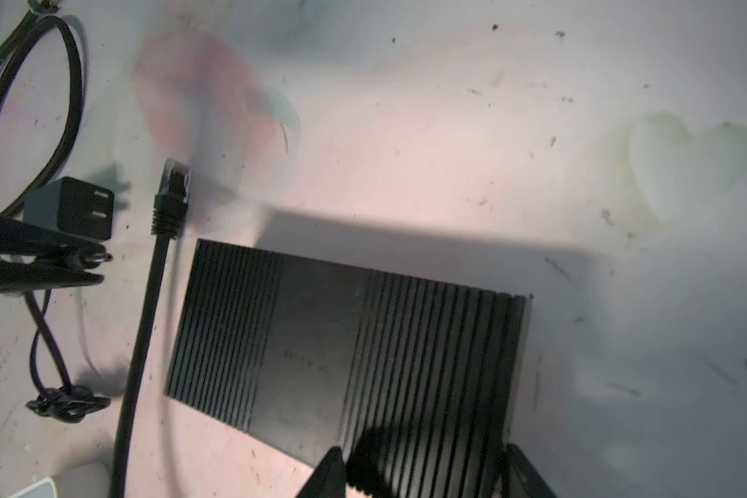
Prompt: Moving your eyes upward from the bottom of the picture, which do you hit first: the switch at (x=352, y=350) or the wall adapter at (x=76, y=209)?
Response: the switch

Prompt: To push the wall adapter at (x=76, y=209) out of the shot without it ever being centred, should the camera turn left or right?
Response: right

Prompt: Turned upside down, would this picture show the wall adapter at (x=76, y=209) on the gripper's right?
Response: yes

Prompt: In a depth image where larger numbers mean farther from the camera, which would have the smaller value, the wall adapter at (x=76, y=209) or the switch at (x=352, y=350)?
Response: the switch

